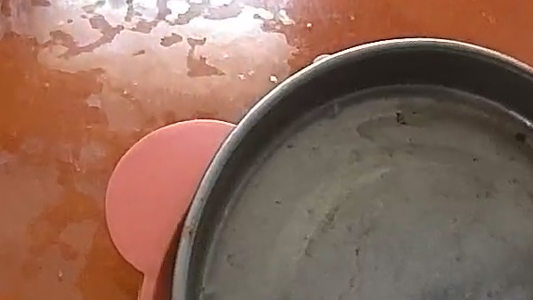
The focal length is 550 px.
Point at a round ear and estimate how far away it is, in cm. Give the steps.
Position in the image: (153, 181)
Endpoints: (119, 252), (187, 120)
Size in the image = √((187 - 119)² + (252 - 120)²) = 148 px
True size ≈ 4.2 cm
Distance = focal length · true size / size in the image = 550 · 4.2 / 148 = 15.6 cm
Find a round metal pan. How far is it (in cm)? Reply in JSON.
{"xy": [409, 217], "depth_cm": 14.1}
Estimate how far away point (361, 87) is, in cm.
14.2
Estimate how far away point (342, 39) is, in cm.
21.1
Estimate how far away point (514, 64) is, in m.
0.133
